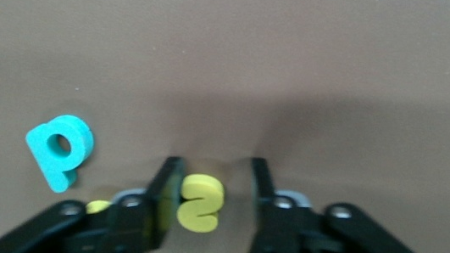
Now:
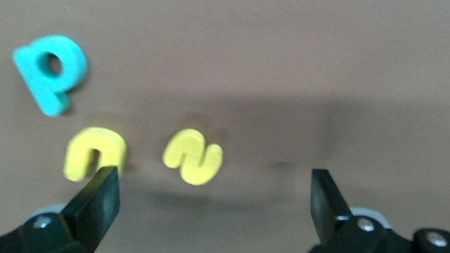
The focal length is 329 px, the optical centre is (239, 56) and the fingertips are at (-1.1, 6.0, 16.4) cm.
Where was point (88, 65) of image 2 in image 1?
[95, 143]
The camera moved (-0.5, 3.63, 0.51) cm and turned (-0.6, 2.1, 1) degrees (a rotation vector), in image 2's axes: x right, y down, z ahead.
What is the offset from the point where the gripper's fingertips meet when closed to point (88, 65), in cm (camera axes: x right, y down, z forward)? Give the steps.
Same point in image 1: (95, 143)
Lens distortion: small
Without the rotation = (95, 143) rotated by (0.6, -2.1, -1) degrees = (82, 143)
Disparity in y = 143 - 65 = 78 px
Pixels from centre = 143 - 56 = 87 px
Depth = (focal length * move down - pixels from centre * move ahead) / disparity = (329 * 3.63 - 87 * 0.51) / 78 = (1194.27 - 44.37) / 78 = 1149.9 / 78 = 14.7 cm
Right of the camera = (x - centre x) * depth / focal length = (88 - 239) * 14.7 / 329 = -6.7 cm
Down from the camera = (y - centre y) * depth / focal length = (65 - 56) * 14.7 / 329 = 0.4 cm
From the fingertips = (right, down, depth) - fingertips = (-6.7, 0.4, 14.7) - (-1.1, 6.0, 16.4) = (-5.6, -5.6, -1.7) cm
Would the fingertips close on that exact spot? no
